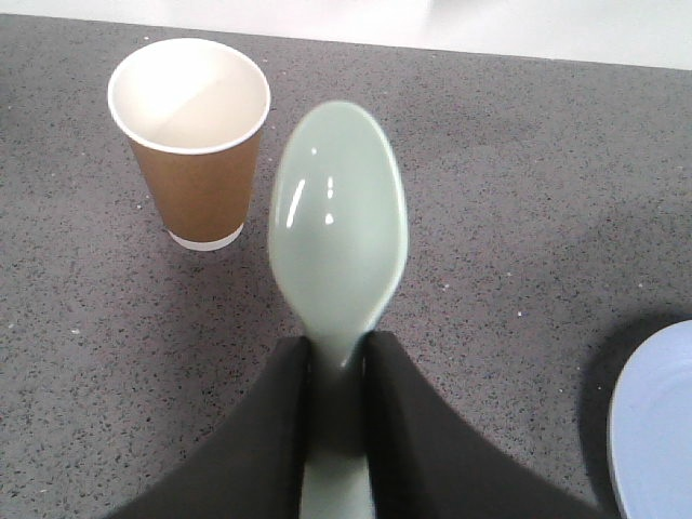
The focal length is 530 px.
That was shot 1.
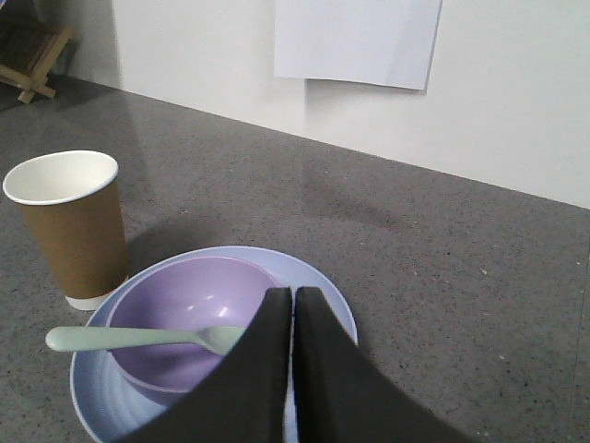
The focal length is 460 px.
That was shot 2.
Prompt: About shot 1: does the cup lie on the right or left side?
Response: left

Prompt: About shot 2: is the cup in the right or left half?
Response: left

